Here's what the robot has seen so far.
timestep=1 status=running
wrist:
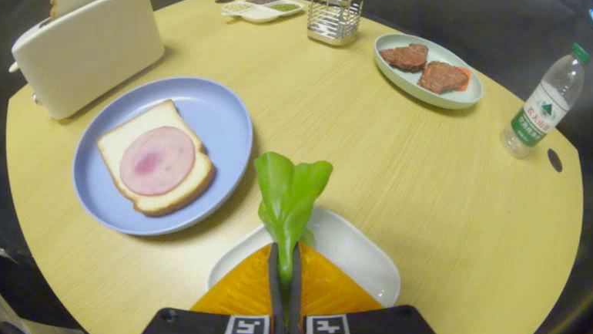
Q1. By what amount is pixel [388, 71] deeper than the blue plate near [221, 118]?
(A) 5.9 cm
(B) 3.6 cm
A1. A

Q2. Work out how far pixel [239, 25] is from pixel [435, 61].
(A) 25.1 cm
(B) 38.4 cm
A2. B

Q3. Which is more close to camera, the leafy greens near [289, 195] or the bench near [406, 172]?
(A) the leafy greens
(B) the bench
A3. A

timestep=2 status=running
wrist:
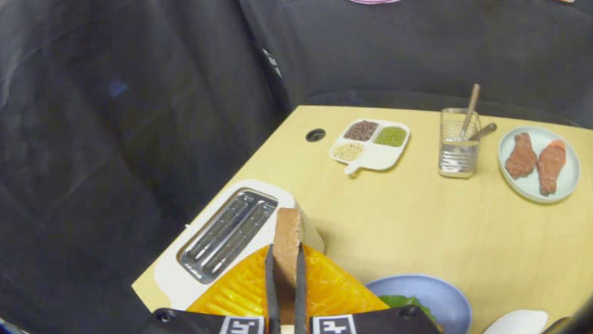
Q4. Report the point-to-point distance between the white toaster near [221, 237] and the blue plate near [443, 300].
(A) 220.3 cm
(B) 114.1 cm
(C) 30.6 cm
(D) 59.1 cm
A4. C

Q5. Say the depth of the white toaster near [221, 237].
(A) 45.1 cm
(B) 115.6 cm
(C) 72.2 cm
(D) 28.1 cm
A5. D

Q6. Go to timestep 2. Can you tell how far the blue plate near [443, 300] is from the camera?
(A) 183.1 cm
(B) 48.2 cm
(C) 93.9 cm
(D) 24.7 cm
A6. D

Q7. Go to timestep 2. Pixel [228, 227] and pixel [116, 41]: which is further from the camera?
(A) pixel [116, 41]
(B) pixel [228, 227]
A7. A

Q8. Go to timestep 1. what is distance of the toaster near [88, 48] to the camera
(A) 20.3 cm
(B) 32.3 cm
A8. A

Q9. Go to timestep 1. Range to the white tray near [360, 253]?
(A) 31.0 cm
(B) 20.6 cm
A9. B

